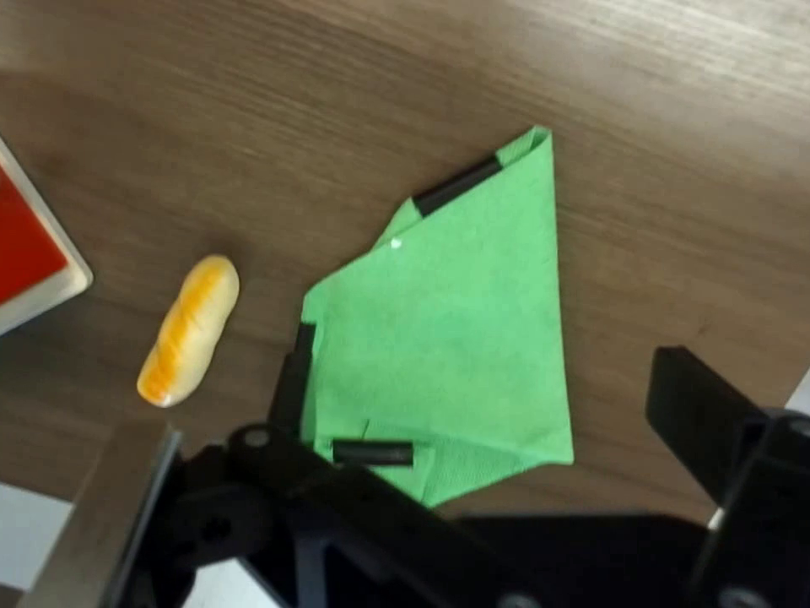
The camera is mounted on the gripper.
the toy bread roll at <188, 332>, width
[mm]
34 mm
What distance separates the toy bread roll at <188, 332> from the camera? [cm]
35.0 cm
